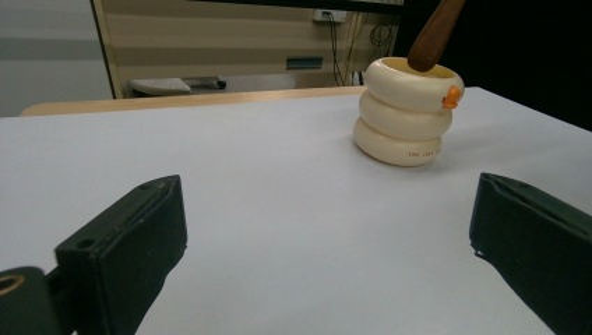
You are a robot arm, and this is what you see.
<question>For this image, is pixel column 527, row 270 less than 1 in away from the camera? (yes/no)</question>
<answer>no</answer>
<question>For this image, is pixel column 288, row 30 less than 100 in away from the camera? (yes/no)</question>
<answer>yes</answer>
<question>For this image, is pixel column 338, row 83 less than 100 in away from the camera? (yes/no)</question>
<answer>yes</answer>
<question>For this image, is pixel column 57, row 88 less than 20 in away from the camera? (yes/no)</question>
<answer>no</answer>
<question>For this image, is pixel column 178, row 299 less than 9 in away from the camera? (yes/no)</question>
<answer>yes</answer>
